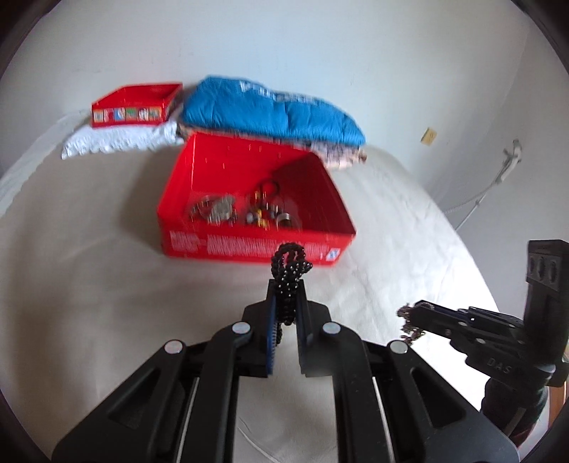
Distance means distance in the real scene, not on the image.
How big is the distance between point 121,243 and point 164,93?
23.19 inches

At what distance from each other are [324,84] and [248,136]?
42.0cm

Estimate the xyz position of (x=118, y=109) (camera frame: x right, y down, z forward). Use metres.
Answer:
(-0.409, -0.304, 0.350)

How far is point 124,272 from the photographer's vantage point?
208mm

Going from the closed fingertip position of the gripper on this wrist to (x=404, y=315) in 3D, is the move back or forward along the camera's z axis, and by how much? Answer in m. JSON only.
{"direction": "forward", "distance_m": 0.032}

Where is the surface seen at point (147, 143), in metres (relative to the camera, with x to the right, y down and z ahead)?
(-0.303, -0.198, 0.377)

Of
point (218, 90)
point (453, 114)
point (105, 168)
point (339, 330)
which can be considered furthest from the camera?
point (453, 114)

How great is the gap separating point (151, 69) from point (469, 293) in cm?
113.5

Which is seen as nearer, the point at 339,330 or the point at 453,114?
the point at 339,330

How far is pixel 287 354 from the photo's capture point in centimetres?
21.2

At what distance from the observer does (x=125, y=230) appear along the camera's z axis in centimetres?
24.4

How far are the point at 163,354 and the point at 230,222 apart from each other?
0.847ft

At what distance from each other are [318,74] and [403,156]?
61.3 centimetres

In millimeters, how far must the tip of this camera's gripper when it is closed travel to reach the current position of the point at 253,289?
135

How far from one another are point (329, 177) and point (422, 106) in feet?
2.75

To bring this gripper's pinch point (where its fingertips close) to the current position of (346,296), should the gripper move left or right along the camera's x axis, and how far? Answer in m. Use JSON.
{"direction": "right", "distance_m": 0.085}

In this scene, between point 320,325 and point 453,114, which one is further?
point 453,114

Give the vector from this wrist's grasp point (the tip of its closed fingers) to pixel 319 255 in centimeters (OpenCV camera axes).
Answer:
(4.5, -0.6, 16.1)

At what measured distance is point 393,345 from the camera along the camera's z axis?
0.218 feet

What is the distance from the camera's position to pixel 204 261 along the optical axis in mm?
259

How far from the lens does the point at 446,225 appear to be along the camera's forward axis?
0.58 metres

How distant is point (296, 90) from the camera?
0.65m

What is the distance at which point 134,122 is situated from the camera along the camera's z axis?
0.39m

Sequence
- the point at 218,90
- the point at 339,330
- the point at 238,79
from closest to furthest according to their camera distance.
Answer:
the point at 339,330
the point at 218,90
the point at 238,79

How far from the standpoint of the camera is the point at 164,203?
0.22 m

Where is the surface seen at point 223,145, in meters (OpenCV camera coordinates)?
(-0.117, -0.166, 0.377)

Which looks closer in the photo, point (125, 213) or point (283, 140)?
point (125, 213)
